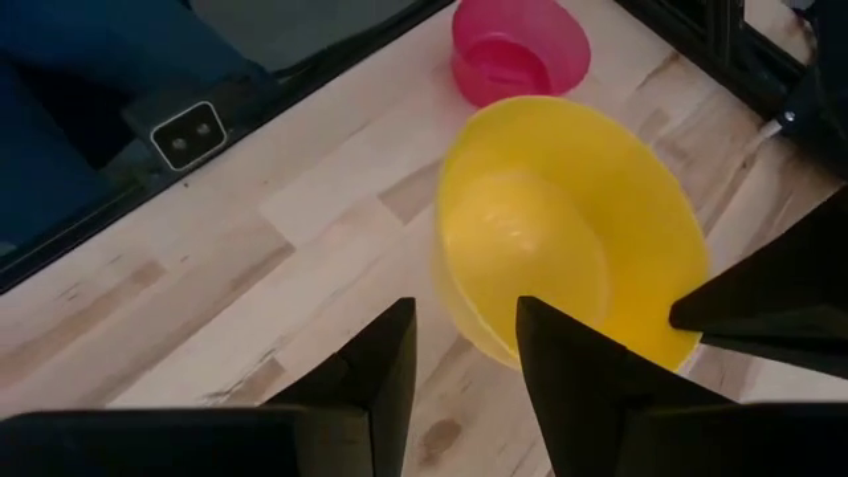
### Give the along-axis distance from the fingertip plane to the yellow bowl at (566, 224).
9.9 cm

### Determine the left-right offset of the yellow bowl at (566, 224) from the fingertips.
right: 5.3 cm

